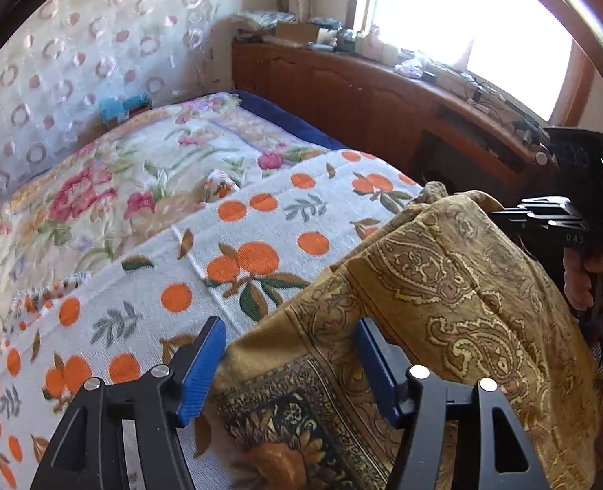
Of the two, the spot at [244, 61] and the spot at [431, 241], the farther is the spot at [244, 61].
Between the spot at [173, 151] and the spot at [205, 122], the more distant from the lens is the spot at [205, 122].
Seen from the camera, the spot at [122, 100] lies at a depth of 108.0 cm.
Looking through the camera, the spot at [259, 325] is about 11.4 cm away.
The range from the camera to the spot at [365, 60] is 105.5 cm.
